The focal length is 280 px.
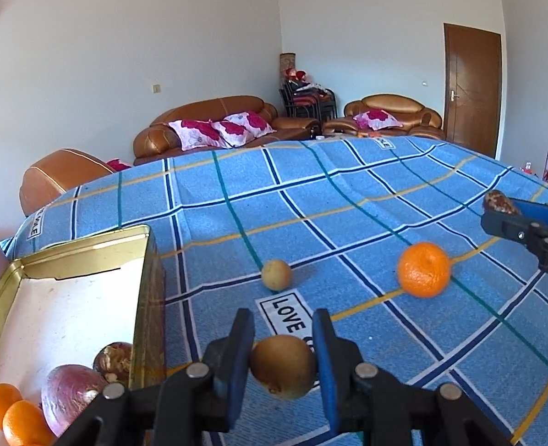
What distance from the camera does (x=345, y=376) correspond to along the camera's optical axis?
2.88 inches

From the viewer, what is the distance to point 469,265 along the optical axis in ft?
0.770

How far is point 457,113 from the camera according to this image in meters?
3.230

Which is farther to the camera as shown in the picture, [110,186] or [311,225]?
[110,186]

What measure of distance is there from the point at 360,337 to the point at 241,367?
0.408 feet

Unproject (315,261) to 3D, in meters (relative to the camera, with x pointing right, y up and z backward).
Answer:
(0.040, -0.037, -0.268)

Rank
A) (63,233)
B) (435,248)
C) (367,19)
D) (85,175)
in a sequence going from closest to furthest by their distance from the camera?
(435,248)
(63,233)
(85,175)
(367,19)

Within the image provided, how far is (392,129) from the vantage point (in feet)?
9.961

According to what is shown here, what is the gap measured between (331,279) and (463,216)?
233mm

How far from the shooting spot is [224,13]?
9.511 feet

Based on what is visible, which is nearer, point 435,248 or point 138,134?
point 435,248

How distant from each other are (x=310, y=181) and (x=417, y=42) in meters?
4.168

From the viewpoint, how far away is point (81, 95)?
1834mm

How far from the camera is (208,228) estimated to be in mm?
332

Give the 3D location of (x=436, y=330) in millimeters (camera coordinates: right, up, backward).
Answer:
(123, -79, -174)

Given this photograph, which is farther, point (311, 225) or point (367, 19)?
point (367, 19)

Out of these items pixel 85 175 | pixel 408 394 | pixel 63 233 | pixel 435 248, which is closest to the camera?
pixel 408 394

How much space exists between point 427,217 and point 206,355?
338 mm

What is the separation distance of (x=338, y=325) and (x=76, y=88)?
267.9cm

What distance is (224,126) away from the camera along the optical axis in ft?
8.478

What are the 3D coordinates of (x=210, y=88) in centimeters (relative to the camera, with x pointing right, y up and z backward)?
(-77.3, 164.0, -308.1)

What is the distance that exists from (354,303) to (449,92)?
4.317 metres

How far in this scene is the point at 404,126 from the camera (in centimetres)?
307.2
